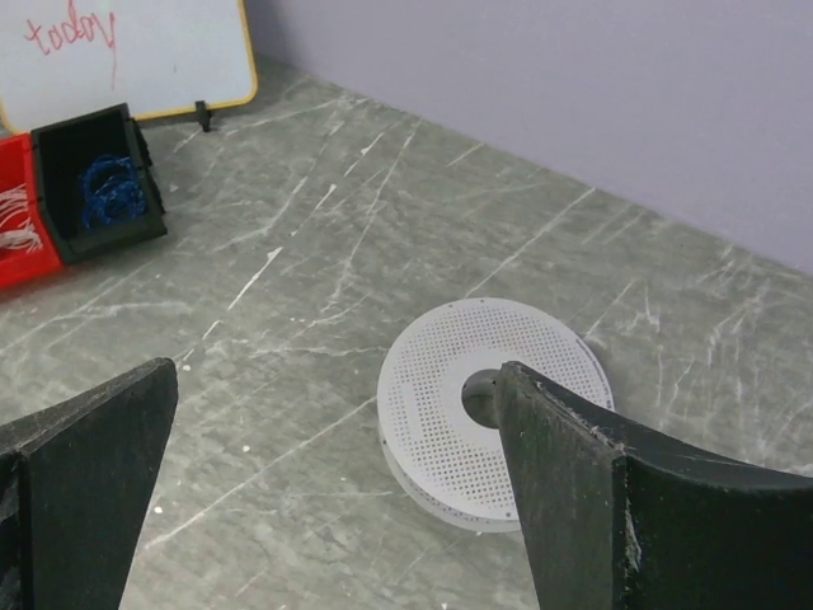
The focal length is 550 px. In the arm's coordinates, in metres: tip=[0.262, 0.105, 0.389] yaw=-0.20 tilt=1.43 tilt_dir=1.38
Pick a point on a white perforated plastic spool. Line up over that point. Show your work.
White perforated plastic spool: pixel (479, 333)
Going straight down, the gripper lands at: (380, 559)
Gap right in the image ≈ 0.096 m
Gap up in the image ≈ 0.181 m
Image right, in the arm's axes = (cos(yaw), sin(yaw)) = (cos(-0.20), sin(-0.20)) = (0.980, -0.199)
Image up, in the arm's axes = (-sin(yaw), cos(yaw)) = (0.199, 0.980)
Move = gap right · image right + gap up · image up = 0.096 · (0.980, -0.199) + 0.181 · (0.199, 0.980) = (0.130, 0.158) m
New position = tip + move = (0.262, 0.105) + (0.130, 0.158) = (0.392, 0.263) m
Length of the move = √(0.130² + 0.158²) = 0.205 m
Lined up before the move (within 0.02 m)? 0.205 ≥ 0.02, so no
